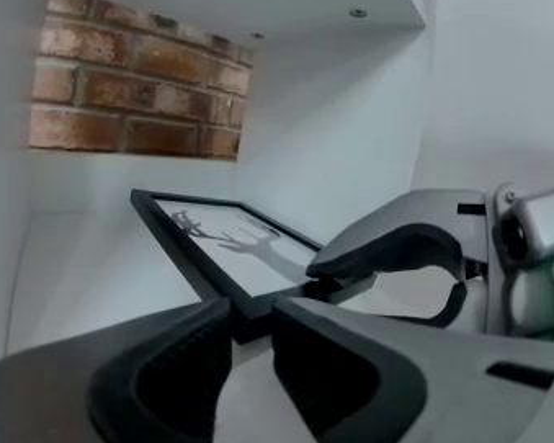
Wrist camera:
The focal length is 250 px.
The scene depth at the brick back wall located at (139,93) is 32.2 cm.
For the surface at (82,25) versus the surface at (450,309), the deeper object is the surface at (82,25).
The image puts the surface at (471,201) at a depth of 11.4 cm.
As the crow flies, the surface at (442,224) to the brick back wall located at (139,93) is 41.8 cm.
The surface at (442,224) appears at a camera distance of 11.9 cm.
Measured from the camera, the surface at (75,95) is 25.6 cm away.
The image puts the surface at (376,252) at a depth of 14.1 cm.
